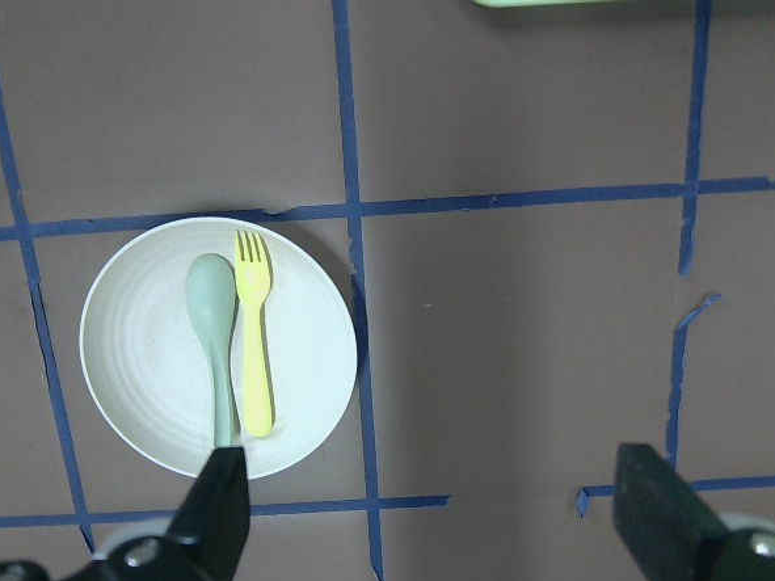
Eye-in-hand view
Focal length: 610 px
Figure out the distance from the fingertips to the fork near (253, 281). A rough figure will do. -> 306mm
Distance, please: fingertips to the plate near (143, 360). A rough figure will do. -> 365mm
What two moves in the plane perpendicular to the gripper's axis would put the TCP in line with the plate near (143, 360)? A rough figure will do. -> left 203mm, down 61mm
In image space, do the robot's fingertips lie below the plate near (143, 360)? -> yes
